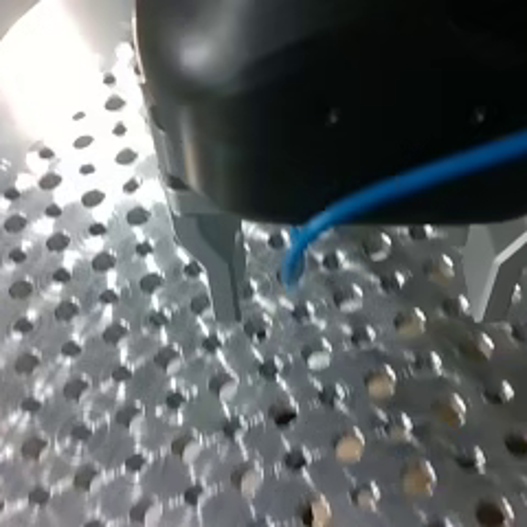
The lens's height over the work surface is 177 mm.
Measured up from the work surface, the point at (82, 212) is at 0 mm.
